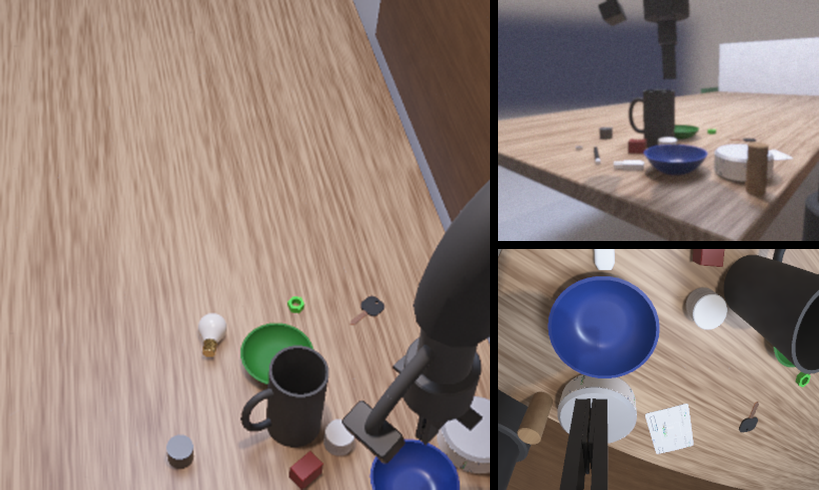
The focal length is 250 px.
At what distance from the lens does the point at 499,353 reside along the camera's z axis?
9.21 inches

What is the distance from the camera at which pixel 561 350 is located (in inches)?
8.47

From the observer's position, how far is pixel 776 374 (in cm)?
30.9

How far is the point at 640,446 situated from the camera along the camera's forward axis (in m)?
0.34

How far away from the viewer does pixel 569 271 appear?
0.20 meters

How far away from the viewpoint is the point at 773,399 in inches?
13.15

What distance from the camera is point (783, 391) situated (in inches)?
12.98

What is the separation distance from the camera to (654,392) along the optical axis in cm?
28.9
